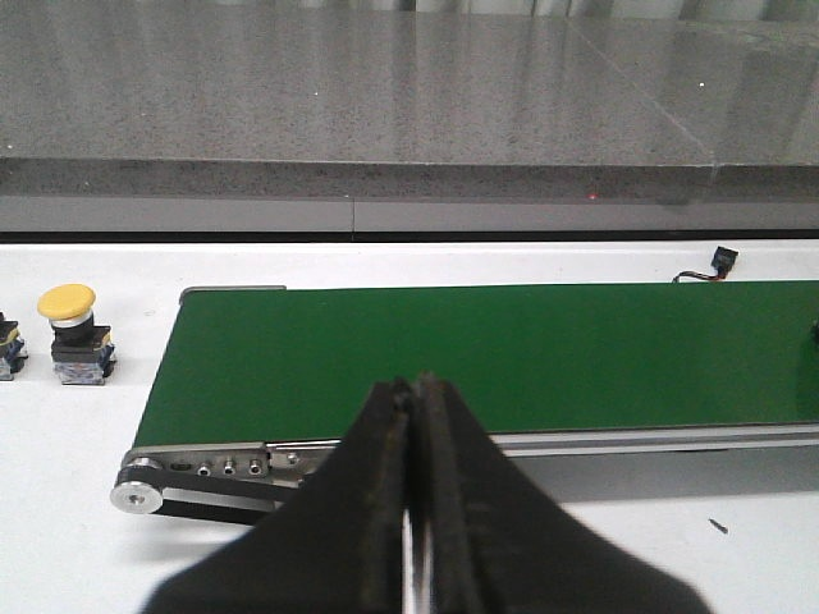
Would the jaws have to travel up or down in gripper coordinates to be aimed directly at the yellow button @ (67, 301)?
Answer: down
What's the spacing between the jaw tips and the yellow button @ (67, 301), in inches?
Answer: 16.8
